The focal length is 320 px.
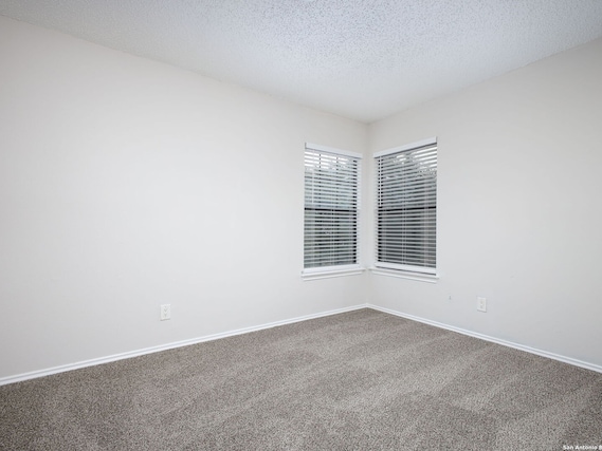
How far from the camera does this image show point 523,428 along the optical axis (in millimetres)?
1647

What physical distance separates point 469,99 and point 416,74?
678 mm

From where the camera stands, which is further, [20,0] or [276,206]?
[276,206]

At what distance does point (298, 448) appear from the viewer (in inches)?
60.6

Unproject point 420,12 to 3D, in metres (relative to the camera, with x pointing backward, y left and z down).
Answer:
(-2.10, -0.79, -1.41)

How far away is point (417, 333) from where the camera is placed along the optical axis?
320 centimetres

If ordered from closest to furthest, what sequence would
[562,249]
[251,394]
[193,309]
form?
[251,394]
[562,249]
[193,309]

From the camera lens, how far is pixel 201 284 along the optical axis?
308cm

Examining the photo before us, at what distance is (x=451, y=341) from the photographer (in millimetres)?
2955

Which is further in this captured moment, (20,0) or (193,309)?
(193,309)

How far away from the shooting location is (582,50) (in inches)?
94.6

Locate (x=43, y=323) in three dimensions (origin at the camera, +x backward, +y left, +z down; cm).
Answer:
(-242, 185, 71)

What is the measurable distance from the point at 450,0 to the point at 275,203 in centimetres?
230

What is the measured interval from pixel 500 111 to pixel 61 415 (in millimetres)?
3961

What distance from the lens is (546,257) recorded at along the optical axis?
102 inches

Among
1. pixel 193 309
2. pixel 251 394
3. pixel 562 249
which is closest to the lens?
pixel 251 394

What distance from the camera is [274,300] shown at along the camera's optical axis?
3.54 meters

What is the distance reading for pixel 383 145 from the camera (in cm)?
409

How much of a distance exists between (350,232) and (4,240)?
3.27m

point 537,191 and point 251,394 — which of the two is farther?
point 537,191

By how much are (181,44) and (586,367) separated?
3.98 meters

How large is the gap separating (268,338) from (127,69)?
2.65 metres

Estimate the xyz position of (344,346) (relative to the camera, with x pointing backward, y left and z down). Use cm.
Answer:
(-287, -39, 108)
